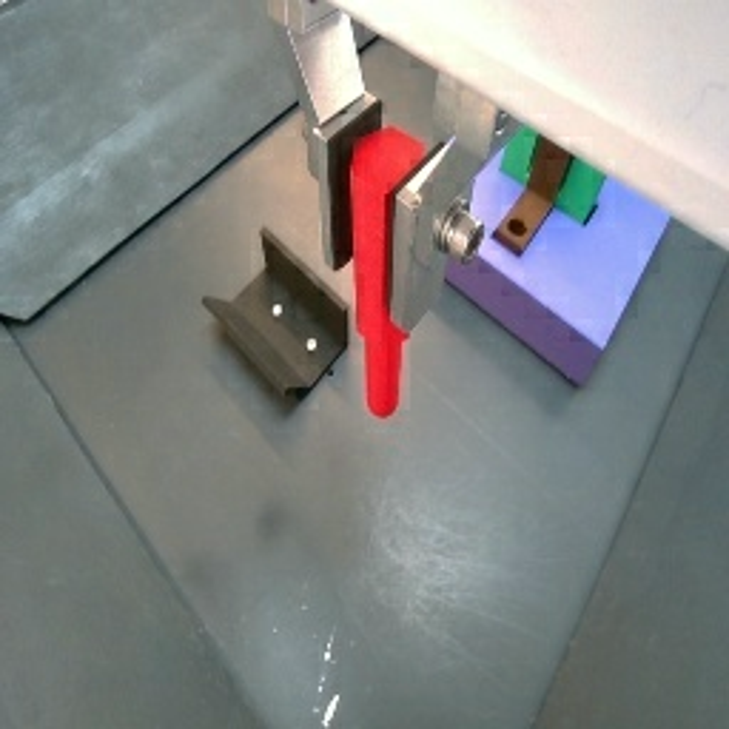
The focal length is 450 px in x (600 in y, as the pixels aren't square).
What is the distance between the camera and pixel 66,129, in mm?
486 millimetres.

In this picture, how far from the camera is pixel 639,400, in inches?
17.1 inches.

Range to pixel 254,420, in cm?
42.5 centimetres.

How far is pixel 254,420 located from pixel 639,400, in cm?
37.7 centimetres.

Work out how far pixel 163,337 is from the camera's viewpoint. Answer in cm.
46.5 centimetres.

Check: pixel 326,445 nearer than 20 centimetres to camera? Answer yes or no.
No.

